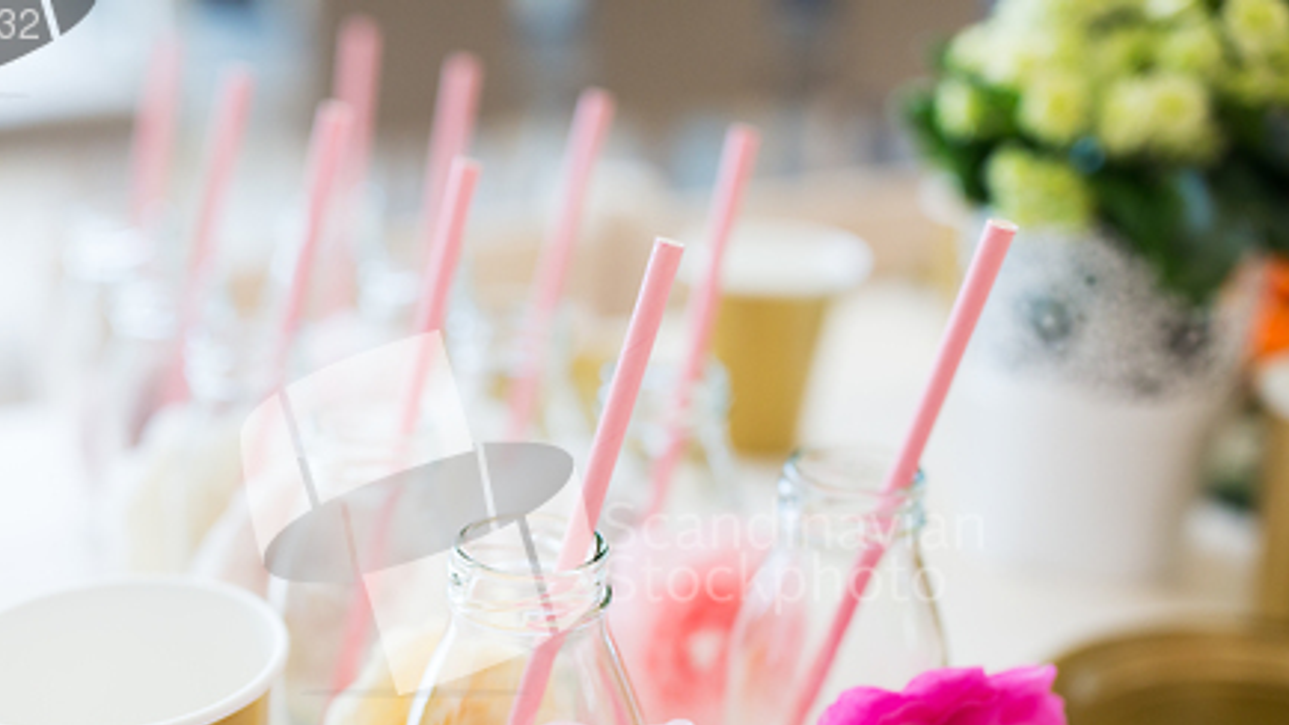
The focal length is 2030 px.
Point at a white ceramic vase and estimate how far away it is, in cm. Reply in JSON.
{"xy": [1091, 405], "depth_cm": 74.1}
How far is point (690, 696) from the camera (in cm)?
58.1
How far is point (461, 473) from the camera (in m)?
0.576
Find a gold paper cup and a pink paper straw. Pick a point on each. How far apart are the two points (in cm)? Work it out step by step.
Gold paper cup: at (779, 322), depth ≈ 83.3 cm
Pink paper straw: at (408, 420), depth ≈ 56.3 cm
Offset in the image plane ≈ 13.7 cm
Depth offset = 83.3 - 56.3 = 27.0 cm
Distance = √(offset in the image plane² + depth offset²) = √(13.7² + 27.0²) = 30.3 cm
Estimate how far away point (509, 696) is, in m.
0.490
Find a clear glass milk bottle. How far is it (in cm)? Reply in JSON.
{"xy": [794, 643], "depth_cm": 55.6}
